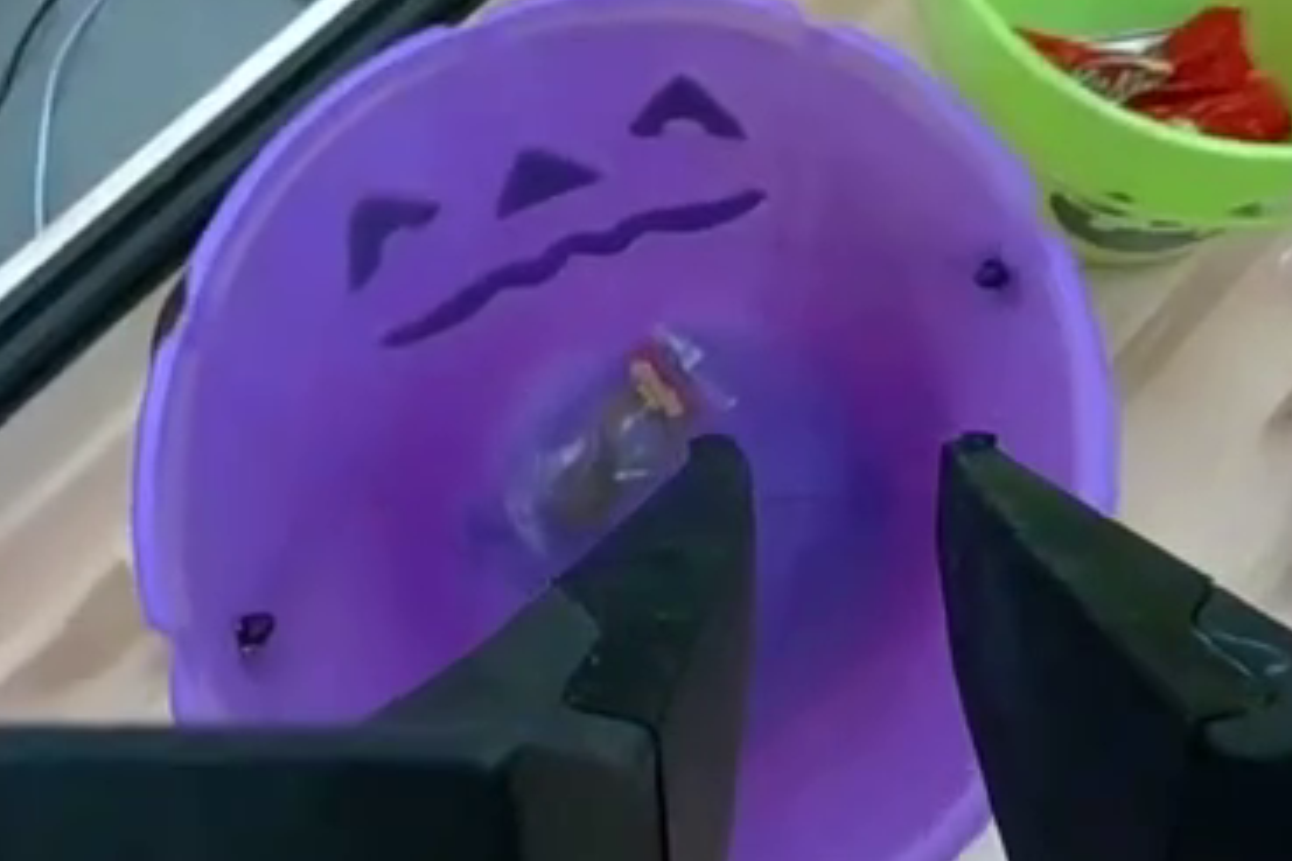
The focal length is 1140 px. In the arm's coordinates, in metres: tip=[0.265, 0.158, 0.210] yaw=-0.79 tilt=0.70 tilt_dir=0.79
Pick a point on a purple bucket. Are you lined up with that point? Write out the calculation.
Purple bucket: at (316, 316)
Where the gripper would land if lowered straight down: (794, 627)
Offset right in the picture ≈ -0.106 m
Offset up in the picture ≈ 0.060 m
Picture right, in the arm's axes = (cos(yaw), sin(yaw)) = (cos(-0.79), sin(-0.79)) = (0.704, -0.710)
Picture up, in the arm's axes = (-sin(yaw), cos(yaw)) = (0.710, 0.704)
Move = offset right × picture right + offset up × picture up = -0.106 × (0.704, -0.710) + 0.060 × (0.710, 0.704) = (-0.032, 0.117) m
Goal = tip + move = (0.265, 0.158) + (-0.032, 0.117) = (0.233, 0.275) m
Distance to move = √((-0.032)² + 0.117²) = 0.121 m
Lined up (within 0.02 m)? 0.121 ≥ 0.02, so no
